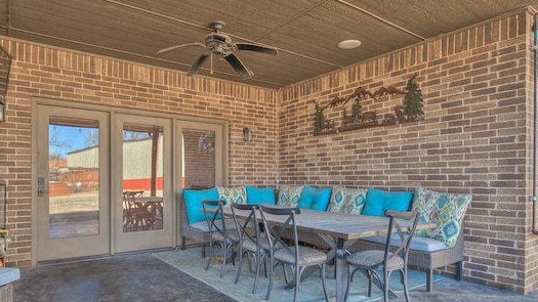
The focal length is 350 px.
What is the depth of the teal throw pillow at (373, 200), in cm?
446.9
